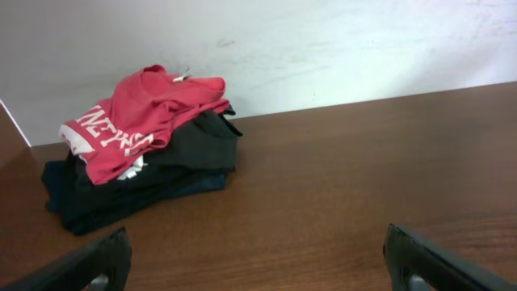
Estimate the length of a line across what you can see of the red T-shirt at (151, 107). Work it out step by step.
Actual span ≈ 21.1 cm
Endpoints: (76, 154), (199, 78)
Span in pixels = sqrt((199 - 76)^2 + (154 - 78)^2) = 145 px
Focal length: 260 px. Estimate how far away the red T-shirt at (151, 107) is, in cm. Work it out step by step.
Distance from the camera = focal length * actual span / span in pixels = 260 * 21.1 / 145 = 37.8 cm
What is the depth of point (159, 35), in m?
0.541
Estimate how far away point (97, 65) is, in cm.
56.4
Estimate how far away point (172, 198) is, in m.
0.399
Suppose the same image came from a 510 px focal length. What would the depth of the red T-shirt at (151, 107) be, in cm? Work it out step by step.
Distance from the camera = focal length * actual span / span in pixels = 510 * 21.1 / 145 = 74.2 cm
